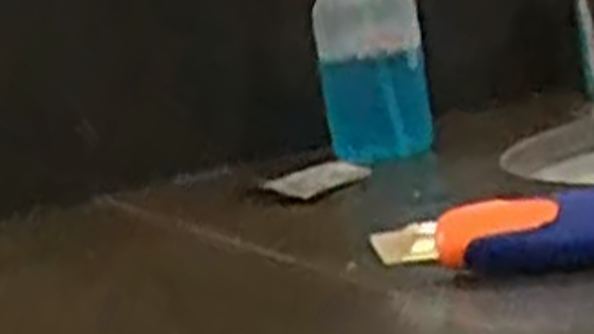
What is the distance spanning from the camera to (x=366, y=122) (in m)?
0.827

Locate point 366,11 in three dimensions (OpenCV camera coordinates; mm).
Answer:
(46, -103, 848)

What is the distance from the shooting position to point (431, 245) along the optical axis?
0.498 m

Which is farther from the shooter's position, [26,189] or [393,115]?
[26,189]

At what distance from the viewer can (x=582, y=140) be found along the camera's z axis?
2.887 ft

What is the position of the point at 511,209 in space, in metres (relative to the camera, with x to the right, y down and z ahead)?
(0.081, 0.016, 0.477)

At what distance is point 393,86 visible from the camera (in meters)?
0.811

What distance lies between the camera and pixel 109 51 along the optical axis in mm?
855

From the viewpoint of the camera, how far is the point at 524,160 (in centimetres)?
85.7

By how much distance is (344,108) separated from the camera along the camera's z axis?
83.2 centimetres

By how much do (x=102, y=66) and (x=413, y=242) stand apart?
41.1cm

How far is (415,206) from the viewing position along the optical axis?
0.686 metres

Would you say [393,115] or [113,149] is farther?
[113,149]

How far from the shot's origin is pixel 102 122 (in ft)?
2.901

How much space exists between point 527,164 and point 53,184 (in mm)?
331

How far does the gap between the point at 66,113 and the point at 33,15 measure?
0.254 feet

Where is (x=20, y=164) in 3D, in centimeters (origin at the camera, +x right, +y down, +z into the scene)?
(-19.3, -0.2, 89.4)

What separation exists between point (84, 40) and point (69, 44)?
1.0 cm

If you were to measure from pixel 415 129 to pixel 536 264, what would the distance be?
36.5cm

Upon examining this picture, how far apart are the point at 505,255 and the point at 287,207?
24.5 centimetres
